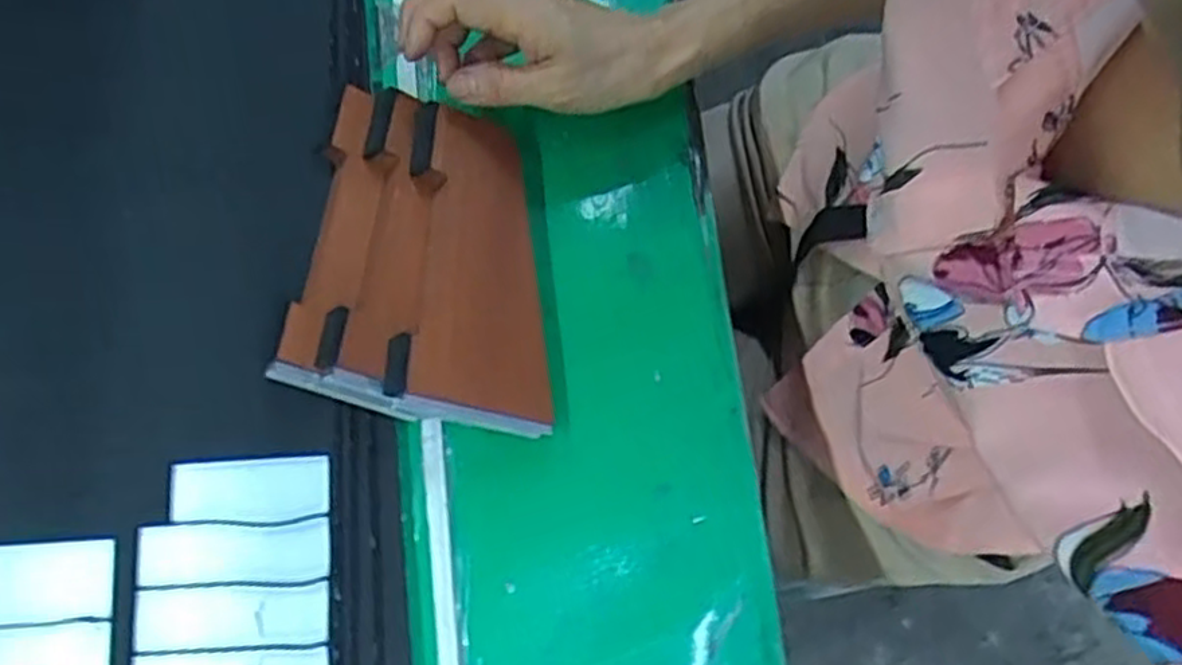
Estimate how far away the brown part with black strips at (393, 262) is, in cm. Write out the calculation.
Edge pixels: (400, 93), (402, 420)
Actual size ~ 16.1 cm
Size in the image = sqrt((402 - 400)**2 + (420 - 93)**2) = 327 px
Focal length ~ 890 px
Distance = focal length * actual size / size in the image = 890 * 16.1 / 327 = 43.8 cm
